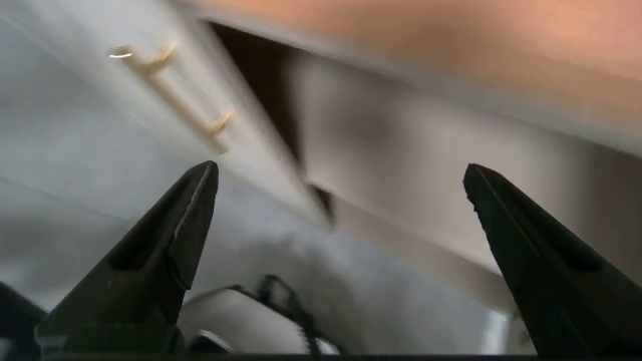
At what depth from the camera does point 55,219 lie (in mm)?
791

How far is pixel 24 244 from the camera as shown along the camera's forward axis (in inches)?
29.22

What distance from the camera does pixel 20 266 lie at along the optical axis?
0.744 meters

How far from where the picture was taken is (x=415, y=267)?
80.6cm

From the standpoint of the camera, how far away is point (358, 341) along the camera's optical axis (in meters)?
0.786

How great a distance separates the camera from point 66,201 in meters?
0.805

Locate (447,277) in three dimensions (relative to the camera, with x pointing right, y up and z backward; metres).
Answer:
(0.304, -0.233, -0.779)

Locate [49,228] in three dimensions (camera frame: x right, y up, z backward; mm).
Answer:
(-652, -117, -784)

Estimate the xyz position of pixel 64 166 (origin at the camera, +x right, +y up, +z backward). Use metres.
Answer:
(-0.615, 0.031, -0.783)

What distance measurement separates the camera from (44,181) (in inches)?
29.70

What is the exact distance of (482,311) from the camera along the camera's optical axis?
2.448ft

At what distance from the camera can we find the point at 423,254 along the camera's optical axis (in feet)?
2.637
